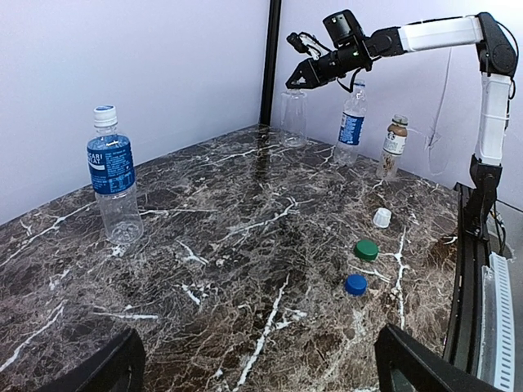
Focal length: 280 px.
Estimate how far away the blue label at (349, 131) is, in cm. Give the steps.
Physical size ≈ 7.2 cm
Opposite edges: (347, 144), (353, 116)
Apparent size = √((353 - 347)² + (144 - 116)²) = 29 px
Depth = focal length × physical size / apparent size = 280 × 7.2 / 29 = 69.5 cm
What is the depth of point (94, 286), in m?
0.322
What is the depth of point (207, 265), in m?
0.383
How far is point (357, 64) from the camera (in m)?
0.510
